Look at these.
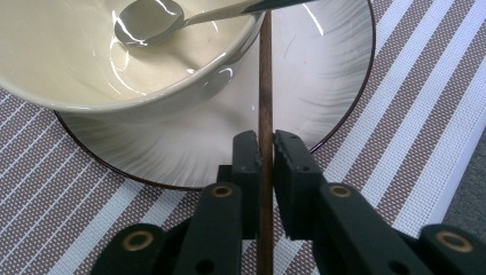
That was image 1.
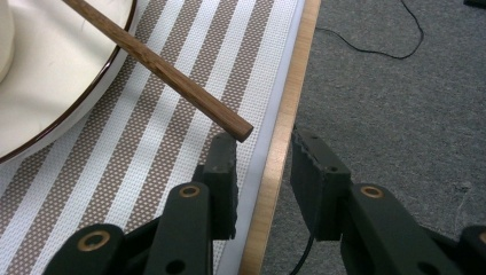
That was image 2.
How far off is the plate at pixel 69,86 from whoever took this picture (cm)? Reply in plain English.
From the viewpoint of this photo, the plate at pixel 69,86 is 13.5 centimeters away.
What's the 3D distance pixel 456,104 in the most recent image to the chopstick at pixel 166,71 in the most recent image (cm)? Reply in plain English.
distance from pixel 456,104 in the most recent image to the chopstick at pixel 166,71 in the most recent image is roughly 103.9 centimeters
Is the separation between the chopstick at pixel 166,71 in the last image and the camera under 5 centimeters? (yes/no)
no
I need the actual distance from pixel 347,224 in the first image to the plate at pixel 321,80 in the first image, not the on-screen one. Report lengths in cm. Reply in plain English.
The estimated distance from the plate at pixel 321,80 in the first image to pixel 347,224 in the first image is 10.6 centimeters.
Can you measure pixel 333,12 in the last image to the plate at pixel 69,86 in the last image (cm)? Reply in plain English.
The real-world distance between pixel 333,12 in the last image and the plate at pixel 69,86 in the last image is approximately 102.7 centimeters.
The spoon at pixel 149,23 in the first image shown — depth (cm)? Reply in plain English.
The camera's distance to the spoon at pixel 149,23 in the first image shown comes out to 14.2 centimeters.
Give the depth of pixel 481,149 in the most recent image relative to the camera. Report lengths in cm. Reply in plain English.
Along the camera's viewing axis, pixel 481,149 in the most recent image is 76.9 centimeters out.
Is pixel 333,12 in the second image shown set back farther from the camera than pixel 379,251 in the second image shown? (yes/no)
yes
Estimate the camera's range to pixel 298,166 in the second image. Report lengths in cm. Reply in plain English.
Measured from the camera, pixel 298,166 in the second image is 9.1 centimeters away.
